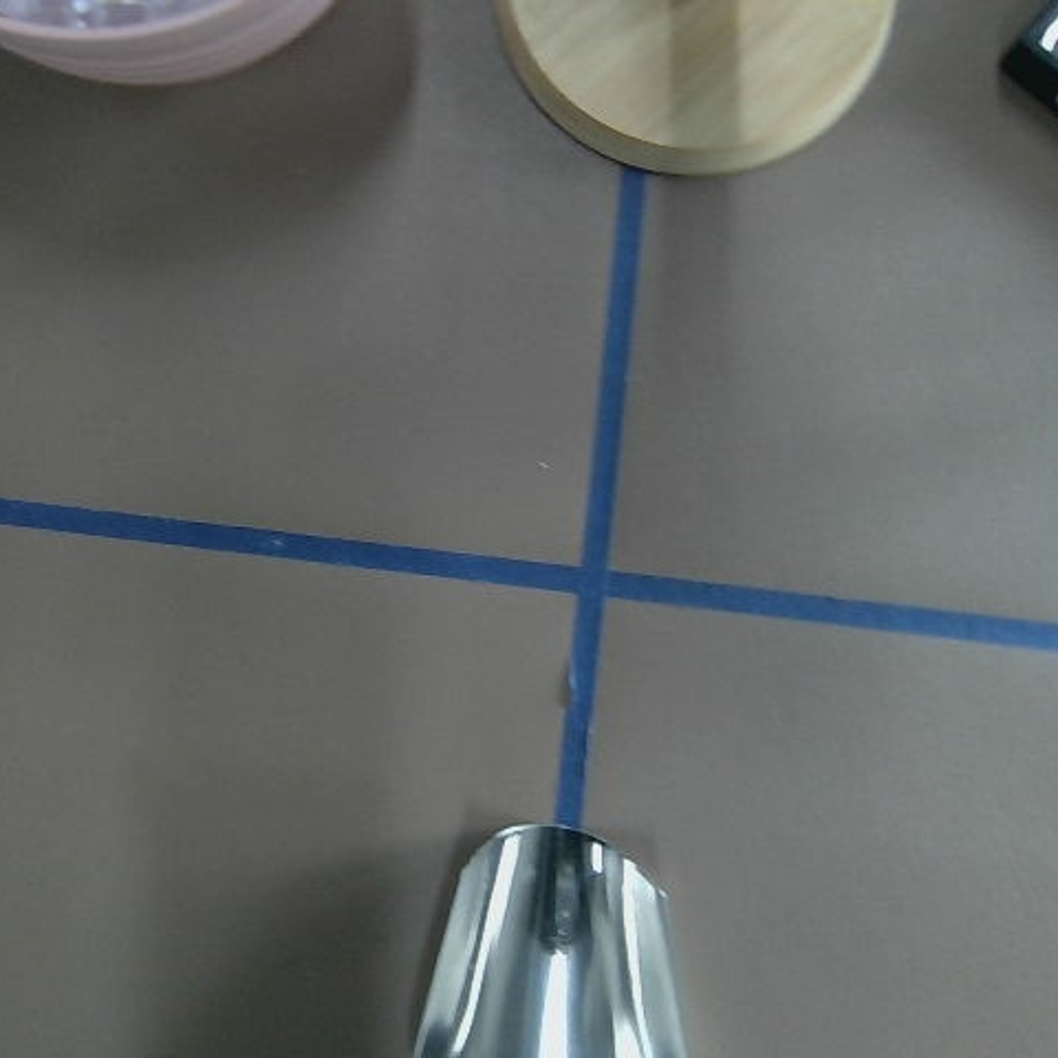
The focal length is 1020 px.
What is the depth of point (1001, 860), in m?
0.372
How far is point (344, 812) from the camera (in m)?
0.387
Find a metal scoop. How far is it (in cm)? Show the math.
Pixel: (556, 953)
Endpoints: (444, 941), (666, 941)
Span in the image = 666 - 444 = 222 px
True span ≈ 8.0 cm
Depth = focal length · true span / span in the image = 1020 · 8.0 / 222 = 36.8 cm
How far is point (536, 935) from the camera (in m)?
0.363
